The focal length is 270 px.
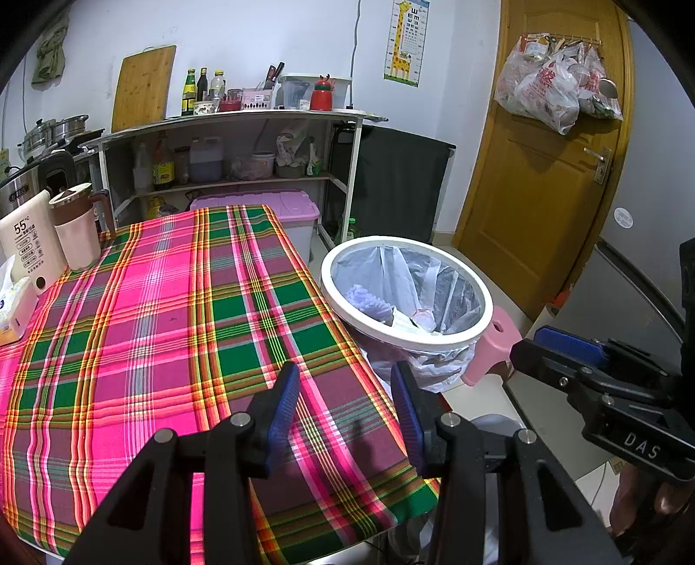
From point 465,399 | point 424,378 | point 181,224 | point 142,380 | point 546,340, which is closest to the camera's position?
point 546,340

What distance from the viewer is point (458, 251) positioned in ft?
5.370

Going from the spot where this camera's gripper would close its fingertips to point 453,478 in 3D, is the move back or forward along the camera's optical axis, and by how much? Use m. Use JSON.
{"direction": "back", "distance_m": 0.079}

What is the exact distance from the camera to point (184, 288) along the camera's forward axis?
0.956ft

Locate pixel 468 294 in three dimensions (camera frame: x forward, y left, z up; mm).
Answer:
(384, -195, 7)

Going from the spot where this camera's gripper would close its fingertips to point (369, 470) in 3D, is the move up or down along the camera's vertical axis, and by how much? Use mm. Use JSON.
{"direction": "down", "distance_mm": 88}

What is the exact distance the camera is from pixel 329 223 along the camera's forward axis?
1419 mm

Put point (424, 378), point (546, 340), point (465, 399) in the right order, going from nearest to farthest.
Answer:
point (546, 340) → point (424, 378) → point (465, 399)

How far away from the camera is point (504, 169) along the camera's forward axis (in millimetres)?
1168

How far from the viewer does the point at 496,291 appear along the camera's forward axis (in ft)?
4.394

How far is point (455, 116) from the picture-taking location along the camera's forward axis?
1.223 metres

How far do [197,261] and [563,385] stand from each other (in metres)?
0.410

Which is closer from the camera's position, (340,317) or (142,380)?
(142,380)

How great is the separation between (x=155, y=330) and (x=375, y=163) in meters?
1.318

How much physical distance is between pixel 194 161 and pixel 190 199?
21.2cm

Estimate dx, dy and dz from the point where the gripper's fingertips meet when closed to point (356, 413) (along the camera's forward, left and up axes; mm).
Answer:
(70, -11, -57)

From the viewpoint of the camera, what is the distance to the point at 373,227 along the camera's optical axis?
1.480 metres

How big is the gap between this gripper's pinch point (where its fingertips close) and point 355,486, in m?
0.098

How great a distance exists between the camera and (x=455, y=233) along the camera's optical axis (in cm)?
164.6

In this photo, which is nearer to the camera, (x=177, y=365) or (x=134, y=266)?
(x=177, y=365)

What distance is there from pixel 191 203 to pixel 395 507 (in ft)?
4.515

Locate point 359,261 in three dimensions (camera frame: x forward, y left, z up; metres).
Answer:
(0.428, -0.026, 0.059)

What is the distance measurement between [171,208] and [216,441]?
1.392 metres

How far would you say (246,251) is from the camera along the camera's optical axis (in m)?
0.369

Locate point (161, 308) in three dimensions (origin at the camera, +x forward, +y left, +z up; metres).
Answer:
(0.258, 0.211, -0.011)

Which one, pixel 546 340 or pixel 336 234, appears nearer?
pixel 546 340

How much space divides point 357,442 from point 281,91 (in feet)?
4.520
